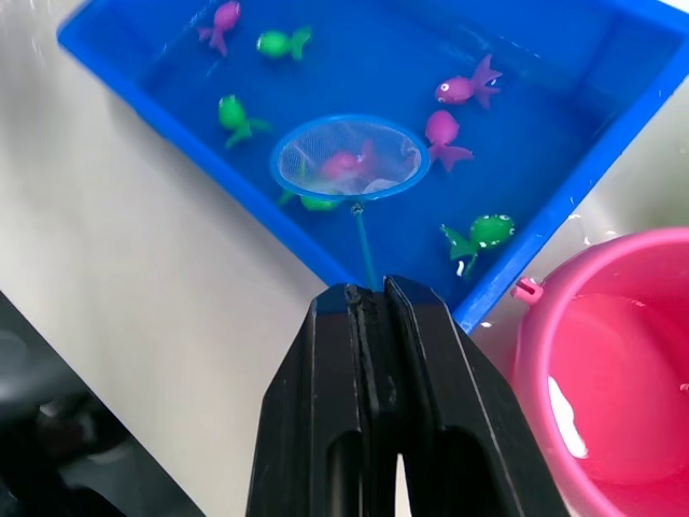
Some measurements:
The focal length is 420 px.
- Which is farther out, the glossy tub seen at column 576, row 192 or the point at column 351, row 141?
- the point at column 351, row 141
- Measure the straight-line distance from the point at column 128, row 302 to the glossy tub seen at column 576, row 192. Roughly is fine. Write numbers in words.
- twenty-seven centimetres
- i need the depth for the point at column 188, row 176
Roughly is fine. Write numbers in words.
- twenty-eight centimetres
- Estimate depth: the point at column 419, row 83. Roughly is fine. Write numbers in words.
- twenty-six centimetres
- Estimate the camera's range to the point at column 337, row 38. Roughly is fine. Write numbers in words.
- twenty-eight centimetres
